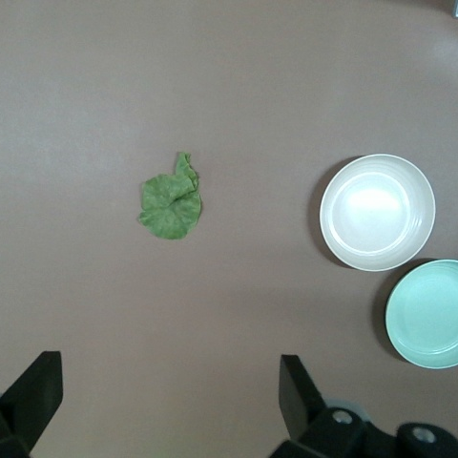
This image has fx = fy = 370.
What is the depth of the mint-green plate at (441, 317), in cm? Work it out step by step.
Real size ~ 19.7 cm
Edges: (441, 260), (441, 367)
Size in the image = 367 - 260 = 107 px
Depth = focal length * real size / size in the image = 370 * 19.7 / 107 = 68.1 cm
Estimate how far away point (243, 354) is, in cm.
66.6
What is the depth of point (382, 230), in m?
0.64
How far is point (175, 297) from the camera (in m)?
0.65
